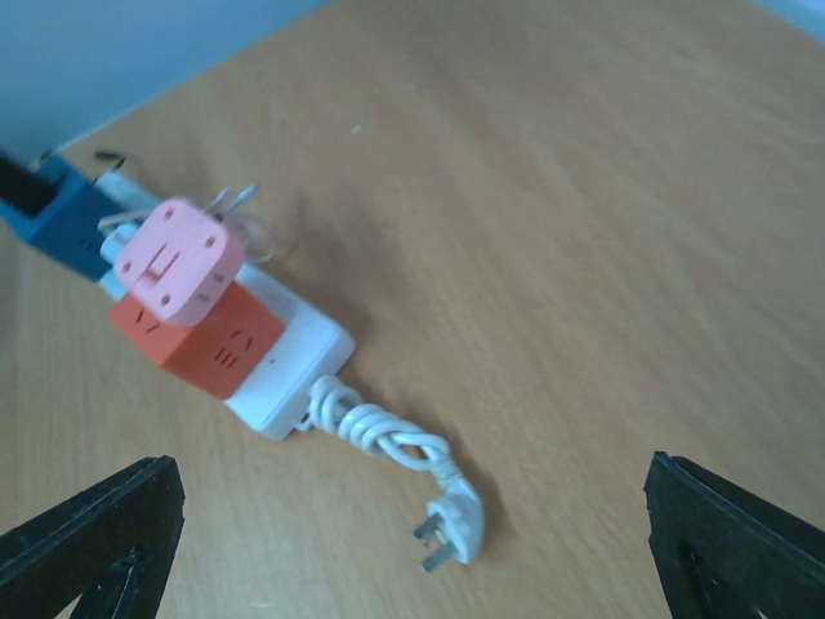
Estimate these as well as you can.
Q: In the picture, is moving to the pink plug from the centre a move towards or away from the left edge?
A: towards
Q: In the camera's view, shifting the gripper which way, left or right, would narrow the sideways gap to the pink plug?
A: left
